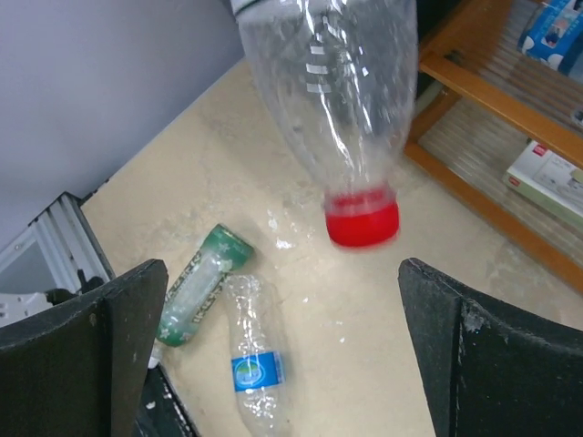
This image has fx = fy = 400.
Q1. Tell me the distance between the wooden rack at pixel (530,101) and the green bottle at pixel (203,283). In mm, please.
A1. 428 mm

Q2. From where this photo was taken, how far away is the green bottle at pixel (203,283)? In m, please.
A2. 0.531 m

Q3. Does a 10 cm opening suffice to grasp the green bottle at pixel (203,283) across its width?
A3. yes

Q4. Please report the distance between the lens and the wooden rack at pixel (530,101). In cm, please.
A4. 37.3 cm

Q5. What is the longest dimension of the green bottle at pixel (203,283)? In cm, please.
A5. 17.4 cm

